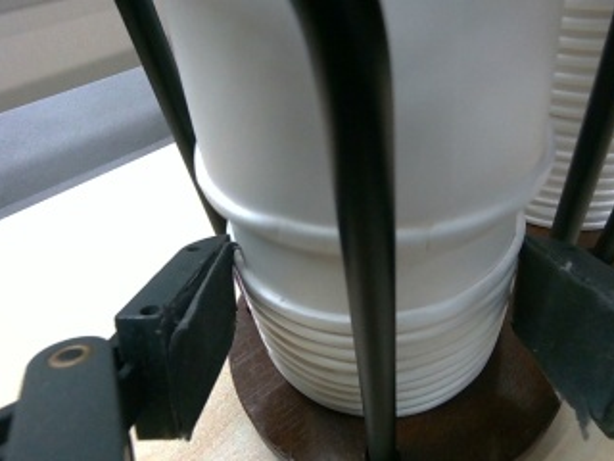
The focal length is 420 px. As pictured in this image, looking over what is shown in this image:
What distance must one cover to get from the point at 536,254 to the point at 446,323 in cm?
2.6

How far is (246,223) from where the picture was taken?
6.8 centimetres

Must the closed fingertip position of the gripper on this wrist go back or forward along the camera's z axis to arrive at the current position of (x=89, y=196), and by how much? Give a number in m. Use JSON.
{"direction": "forward", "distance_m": 0.129}

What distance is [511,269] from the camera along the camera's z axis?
0.257 feet

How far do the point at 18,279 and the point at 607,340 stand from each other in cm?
22.3

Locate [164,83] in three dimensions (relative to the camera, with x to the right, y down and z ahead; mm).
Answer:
(-29, -30, 87)

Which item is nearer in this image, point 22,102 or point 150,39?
point 150,39

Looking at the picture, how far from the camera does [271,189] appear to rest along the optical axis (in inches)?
2.42

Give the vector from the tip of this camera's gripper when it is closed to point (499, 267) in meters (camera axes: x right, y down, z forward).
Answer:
(0.016, -0.001, -0.039)

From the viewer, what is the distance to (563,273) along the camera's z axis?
73 millimetres

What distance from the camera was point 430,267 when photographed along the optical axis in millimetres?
63

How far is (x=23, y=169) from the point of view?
1606 mm

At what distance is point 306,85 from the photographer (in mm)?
49

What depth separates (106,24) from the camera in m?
1.246

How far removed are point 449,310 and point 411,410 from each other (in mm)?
50

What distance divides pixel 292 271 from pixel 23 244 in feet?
0.657

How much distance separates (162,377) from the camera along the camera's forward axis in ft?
0.219

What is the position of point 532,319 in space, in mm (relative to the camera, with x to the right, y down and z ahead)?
(47, 19, 83)

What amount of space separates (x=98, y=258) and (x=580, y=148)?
7.67 inches

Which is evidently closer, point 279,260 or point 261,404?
point 279,260

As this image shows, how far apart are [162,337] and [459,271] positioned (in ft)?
0.157

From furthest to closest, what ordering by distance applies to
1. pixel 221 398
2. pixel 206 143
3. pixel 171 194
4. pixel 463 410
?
pixel 171 194, pixel 221 398, pixel 463 410, pixel 206 143

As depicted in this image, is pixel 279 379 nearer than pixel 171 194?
Yes

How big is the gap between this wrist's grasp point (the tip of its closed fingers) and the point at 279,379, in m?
0.047

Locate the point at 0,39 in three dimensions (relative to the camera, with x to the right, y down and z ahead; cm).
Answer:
(-79.9, -50.1, 115.7)

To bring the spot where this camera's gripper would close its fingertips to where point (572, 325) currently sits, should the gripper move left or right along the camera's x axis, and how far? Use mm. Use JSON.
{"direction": "right", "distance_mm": 29}

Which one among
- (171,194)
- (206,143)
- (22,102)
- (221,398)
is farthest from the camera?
(22,102)
